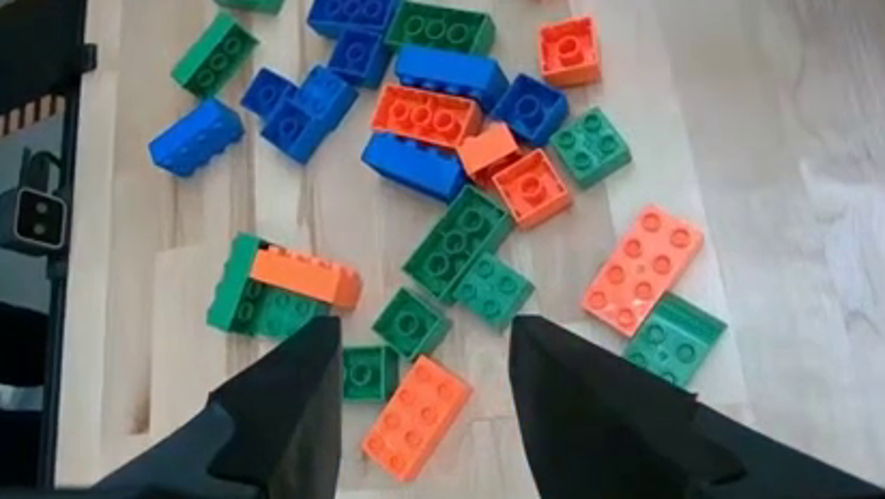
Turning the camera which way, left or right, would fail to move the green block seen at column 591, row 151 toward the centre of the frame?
left
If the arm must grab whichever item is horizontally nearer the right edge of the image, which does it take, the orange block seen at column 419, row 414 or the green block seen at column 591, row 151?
the green block
